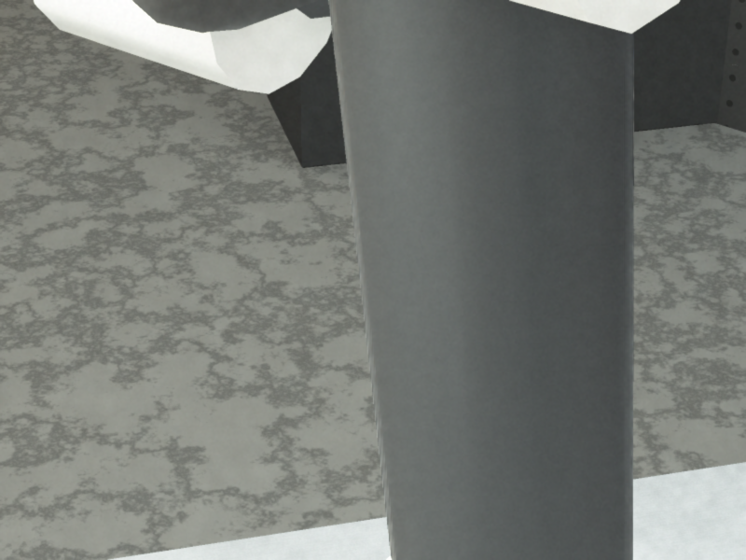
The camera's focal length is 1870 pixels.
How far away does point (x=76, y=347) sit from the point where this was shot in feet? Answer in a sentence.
I'd estimate 8.2ft.

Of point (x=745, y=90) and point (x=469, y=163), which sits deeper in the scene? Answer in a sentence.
Point (x=745, y=90) is the farther one.

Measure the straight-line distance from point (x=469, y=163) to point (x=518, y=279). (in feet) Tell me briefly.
Straight line: 0.1ft.

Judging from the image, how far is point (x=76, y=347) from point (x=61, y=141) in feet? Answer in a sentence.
They're about 2.0ft apart.

